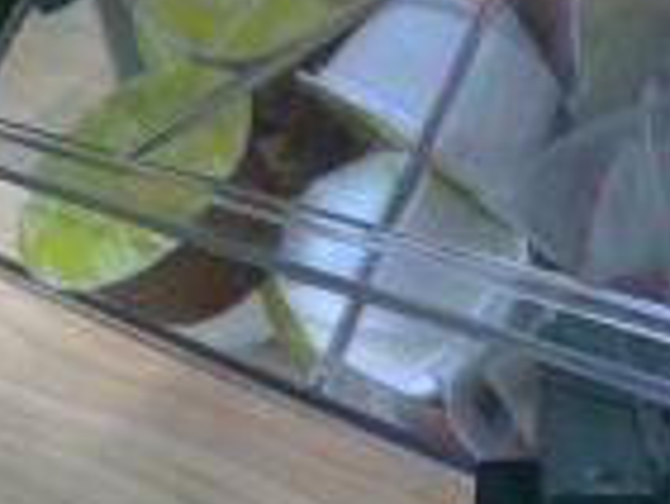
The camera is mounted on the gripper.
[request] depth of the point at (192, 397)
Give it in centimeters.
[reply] Roughly 29.8 centimeters.
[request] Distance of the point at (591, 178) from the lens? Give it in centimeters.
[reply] Roughly 18.4 centimeters.
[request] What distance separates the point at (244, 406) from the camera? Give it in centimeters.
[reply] Roughly 28.7 centimeters.
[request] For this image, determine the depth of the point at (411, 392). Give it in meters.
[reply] Roughly 0.168 meters.
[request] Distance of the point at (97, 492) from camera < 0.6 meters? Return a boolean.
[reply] True
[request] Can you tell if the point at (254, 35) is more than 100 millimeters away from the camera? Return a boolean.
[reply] True
